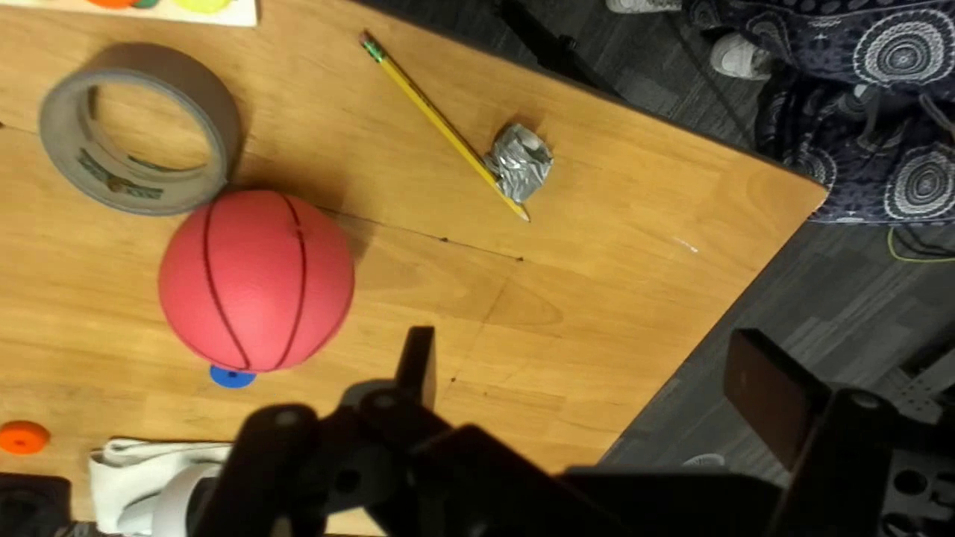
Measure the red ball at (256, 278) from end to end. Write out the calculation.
True span ≈ 11.4 cm
Endpoints: (256, 191), (256, 371)
Span in the image = 371 − 191 = 180 px
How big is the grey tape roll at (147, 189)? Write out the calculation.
True span ≈ 10.2 cm
Endpoints: (84, 191), (206, 69)
Span in the image = √((206 − 84)² + (191 − 69)²) = 173 px
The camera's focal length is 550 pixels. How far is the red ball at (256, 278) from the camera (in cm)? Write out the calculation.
Distance from the camera = focal length × true span / span in the image = 550 × 11.4 / 180 = 34.8 cm
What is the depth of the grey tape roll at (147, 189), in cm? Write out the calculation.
Distance from the camera = focal length × true span / span in the image = 550 × 10.2 / 173 = 32.4 cm
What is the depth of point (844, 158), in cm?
90.2
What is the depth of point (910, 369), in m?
1.953
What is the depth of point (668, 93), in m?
1.237
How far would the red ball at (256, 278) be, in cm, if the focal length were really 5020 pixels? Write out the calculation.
Distance from the camera = focal length × true span / span in the image = 5020 × 11.4 / 180 = 317.9 cm
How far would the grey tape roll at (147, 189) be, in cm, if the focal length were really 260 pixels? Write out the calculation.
Distance from the camera = focal length × true span / span in the image = 260 × 10.2 / 173 = 15.3 cm
